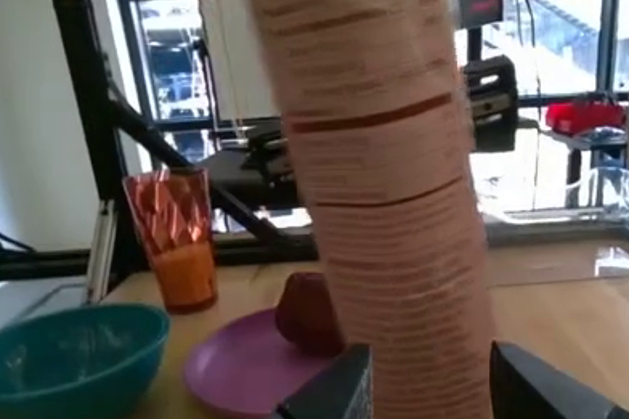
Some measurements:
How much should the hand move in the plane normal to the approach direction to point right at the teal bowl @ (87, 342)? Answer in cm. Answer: 27.2 to the left, 15.9 down
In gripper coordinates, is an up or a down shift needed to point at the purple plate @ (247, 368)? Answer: down
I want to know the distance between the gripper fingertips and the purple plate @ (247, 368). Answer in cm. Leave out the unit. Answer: 38.5
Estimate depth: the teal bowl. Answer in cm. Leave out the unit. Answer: 45.6
